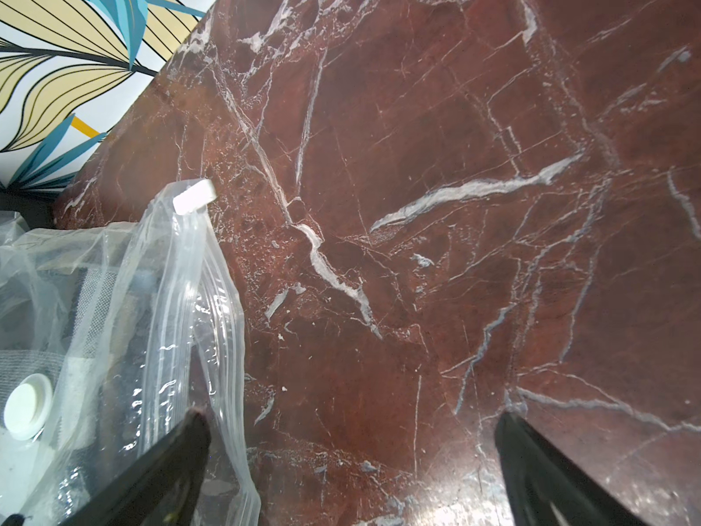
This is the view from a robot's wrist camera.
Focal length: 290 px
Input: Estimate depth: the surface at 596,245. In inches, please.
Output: about 6 in
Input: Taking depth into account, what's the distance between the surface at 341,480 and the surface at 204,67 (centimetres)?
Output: about 42 cm
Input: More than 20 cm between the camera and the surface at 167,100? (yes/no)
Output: yes
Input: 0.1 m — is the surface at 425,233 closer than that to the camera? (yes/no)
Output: no
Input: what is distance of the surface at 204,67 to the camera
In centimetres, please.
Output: about 34 cm
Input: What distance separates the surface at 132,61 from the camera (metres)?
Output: about 0.40 m
